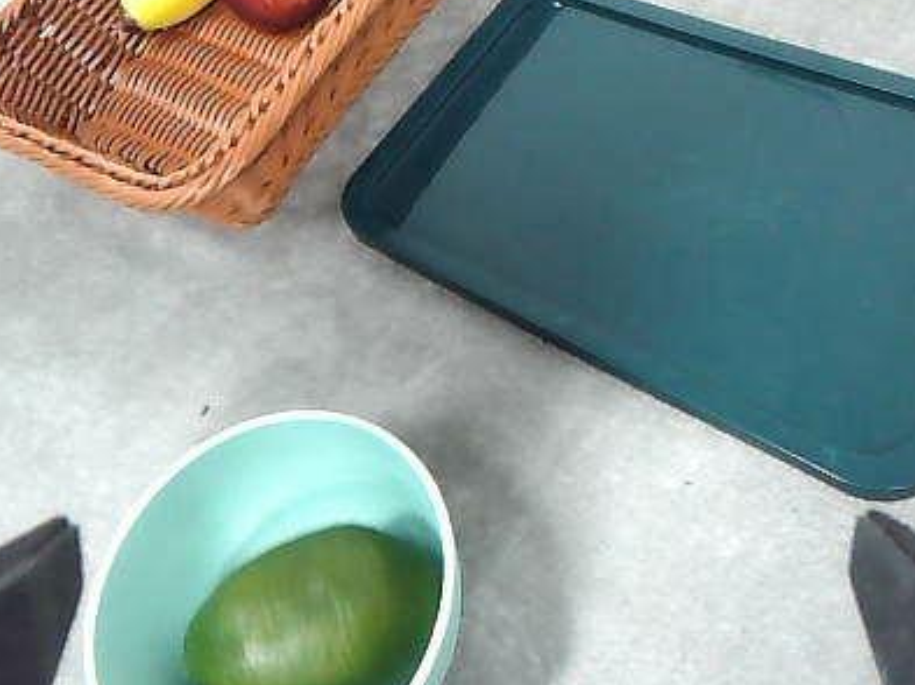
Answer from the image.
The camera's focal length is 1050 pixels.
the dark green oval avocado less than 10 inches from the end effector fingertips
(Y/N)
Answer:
Y.
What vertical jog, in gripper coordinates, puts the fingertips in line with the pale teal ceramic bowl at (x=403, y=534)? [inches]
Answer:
The gripper should go 5.1 inches down.
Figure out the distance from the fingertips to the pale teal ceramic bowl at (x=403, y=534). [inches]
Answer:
The pale teal ceramic bowl is 9.3 inches away.
